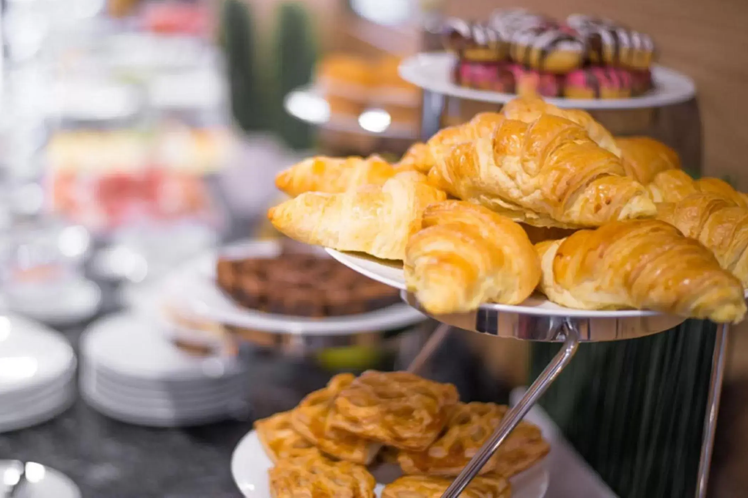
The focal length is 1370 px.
Q1. Report the depth value at the white plate seen at <442, 83>. Roughly is fine.
A1. 1.18 meters

Q2. How far is the white plate seen at <442, 83> located from the surface at <516, 164>? Roughly is fine.
A2. 0.23 meters

Q3. What's the camera depth reading for the stacked white plate seen at <156, 376>? Roughly is fine.
A3. 1.39 meters

Q4. What's the range from the camera to the croissant seen at <542, 175>? Roughly is fine.
A4. 0.96 meters

Q5. which of the surface at <214, 371> and the surface at <516, 164> does the camera see from farther away
A5. the surface at <214, 371>

Q6. Please determine whether the surface at <703, 340> is closer to the camera than the surface at <492, 314>. Return a boolean.
A6. false

